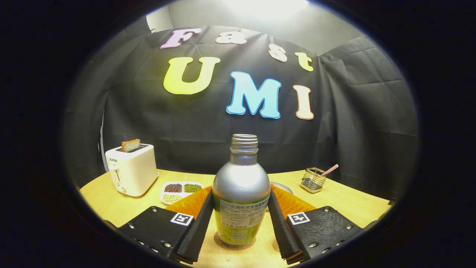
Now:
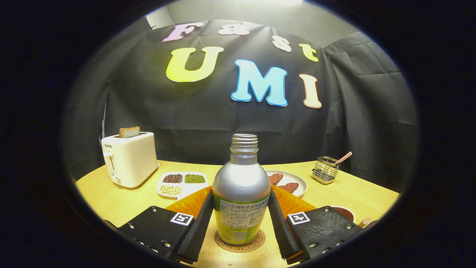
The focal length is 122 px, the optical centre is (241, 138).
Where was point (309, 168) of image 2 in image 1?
[298, 177]
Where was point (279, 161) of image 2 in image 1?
[270, 171]
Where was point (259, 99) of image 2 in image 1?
[252, 112]
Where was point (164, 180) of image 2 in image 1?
[165, 189]
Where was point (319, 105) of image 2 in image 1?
[311, 116]
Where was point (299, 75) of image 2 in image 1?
[293, 86]
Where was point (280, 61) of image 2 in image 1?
[275, 72]
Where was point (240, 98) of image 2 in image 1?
[235, 112]
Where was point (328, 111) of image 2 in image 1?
[320, 121]
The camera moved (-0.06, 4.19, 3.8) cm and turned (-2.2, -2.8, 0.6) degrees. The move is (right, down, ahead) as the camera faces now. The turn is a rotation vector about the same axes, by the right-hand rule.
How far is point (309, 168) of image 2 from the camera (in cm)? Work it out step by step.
Match in image 1: (298, 177)
Lens distortion: too large to triangulate
Estimated depth ≈ 50.8 cm
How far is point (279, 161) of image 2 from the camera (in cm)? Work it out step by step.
Match in image 1: (270, 171)
Lens distortion: too large to triangulate
Estimated depth ≈ 65.0 cm
